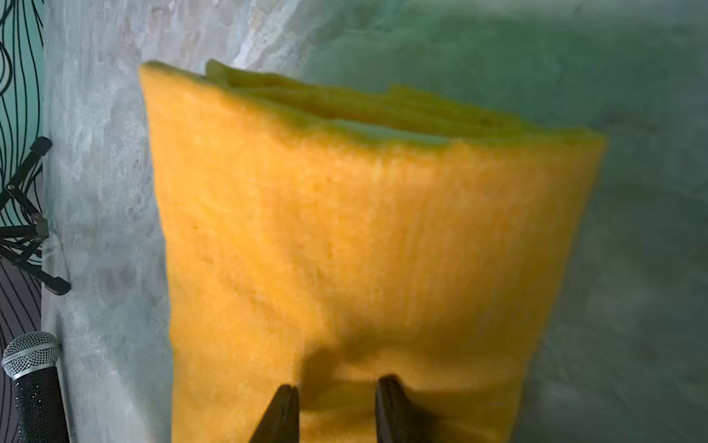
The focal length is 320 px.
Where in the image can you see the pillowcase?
[352,244]

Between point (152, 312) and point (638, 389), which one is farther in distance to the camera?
point (152, 312)

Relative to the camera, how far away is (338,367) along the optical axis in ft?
0.316

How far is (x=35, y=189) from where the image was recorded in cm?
40.9

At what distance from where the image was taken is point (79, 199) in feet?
1.033

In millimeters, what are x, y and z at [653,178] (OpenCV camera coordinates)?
(60, -8, 70)

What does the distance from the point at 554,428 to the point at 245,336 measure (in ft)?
0.295

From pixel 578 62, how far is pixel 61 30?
52.1cm

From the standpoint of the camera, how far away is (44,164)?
412 millimetres

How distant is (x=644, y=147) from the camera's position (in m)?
0.070

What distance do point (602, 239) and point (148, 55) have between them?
0.265m

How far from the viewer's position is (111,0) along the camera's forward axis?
0.250 metres

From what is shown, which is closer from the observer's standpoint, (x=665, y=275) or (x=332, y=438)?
(x=665, y=275)

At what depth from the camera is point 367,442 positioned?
0.316ft

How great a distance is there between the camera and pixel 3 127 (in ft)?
1.370

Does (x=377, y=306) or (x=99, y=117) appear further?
(x=99, y=117)

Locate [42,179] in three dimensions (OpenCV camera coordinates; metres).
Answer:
(-0.441, -0.055, 0.412)

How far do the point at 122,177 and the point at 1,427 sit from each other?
23.16 inches
